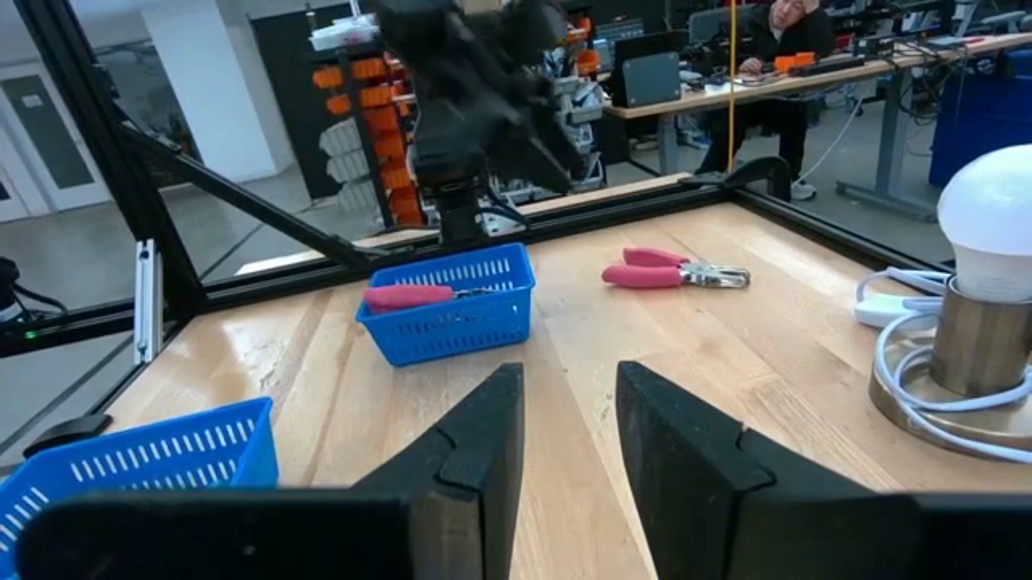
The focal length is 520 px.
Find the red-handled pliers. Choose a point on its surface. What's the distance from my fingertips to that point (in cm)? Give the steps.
Where the fingertips would meet: pixel (569, 381), depth: about 10.9 cm
Red-handled pliers: pixel (657, 268), depth: about 52.8 cm
Forward = object depth - fingertip depth = 52.8 - 10.9 = 41.9 cm
Right of the fingertips: about 12.9 cm
Down from the fingertips: about -4.3 cm
Total distance = sqrt(forward^2 + right^2 + down^2) = sqrt(41.9^2 + 12.9^2 + (-4.3)^2) = 44.1 cm
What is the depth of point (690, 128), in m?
2.74
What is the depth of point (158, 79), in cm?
426.3
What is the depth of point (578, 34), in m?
2.02
